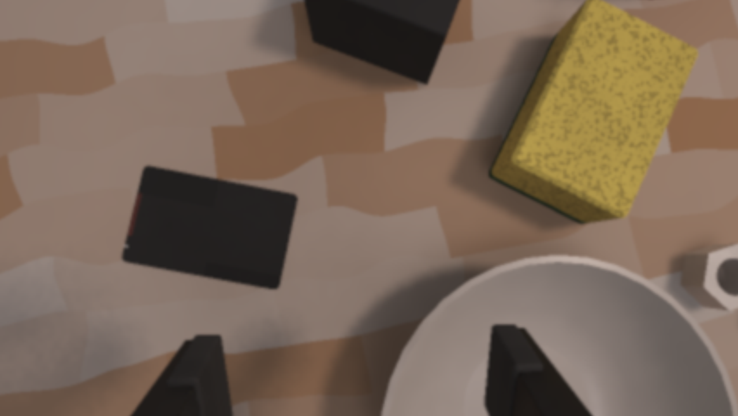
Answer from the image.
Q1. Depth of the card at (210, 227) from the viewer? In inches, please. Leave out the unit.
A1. 9.2

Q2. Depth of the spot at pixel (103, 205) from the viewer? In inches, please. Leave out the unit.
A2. 9.2

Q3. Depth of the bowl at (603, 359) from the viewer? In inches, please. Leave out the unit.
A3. 8.7

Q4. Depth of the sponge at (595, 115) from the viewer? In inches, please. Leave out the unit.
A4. 8.0

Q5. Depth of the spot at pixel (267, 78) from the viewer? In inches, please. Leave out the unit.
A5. 9.6

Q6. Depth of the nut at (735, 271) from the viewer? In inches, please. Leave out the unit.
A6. 9.0

